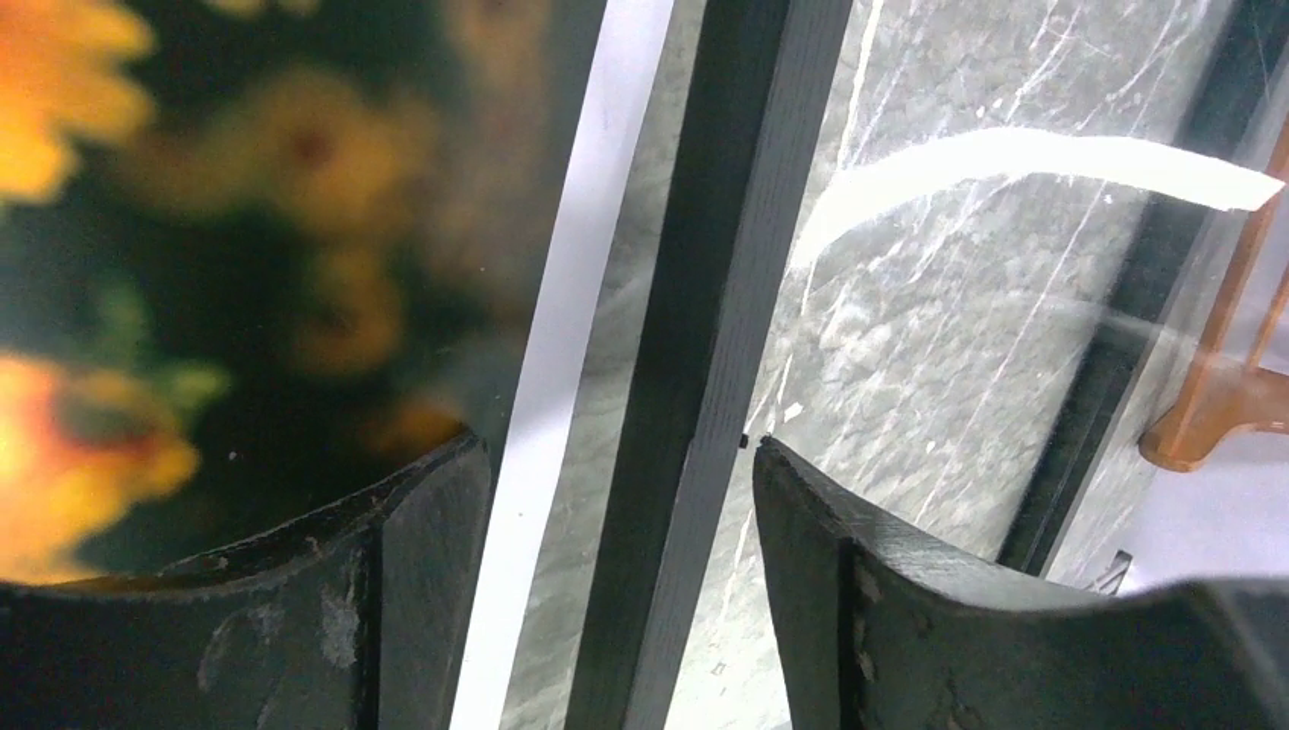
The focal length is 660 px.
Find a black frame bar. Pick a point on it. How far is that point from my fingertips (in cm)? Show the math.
Where the fingertips would meet: at (615, 446), depth: about 14.9 cm
Black frame bar: at (766, 38), depth: about 13.6 cm
Ahead = object depth - fingertip depth = 13.6 - 14.9 = -1.3 cm
Right of the fingertips: about 3.2 cm
Down from the fingertips: about -8.7 cm
Distance = sqrt(ahead^2 + right^2 + down^2) = sqrt((-1.3)^2 + 3.2^2 + (-8.7)^2) = 9.4 cm
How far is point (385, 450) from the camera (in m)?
0.137
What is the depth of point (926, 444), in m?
0.296
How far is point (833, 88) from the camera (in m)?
0.179
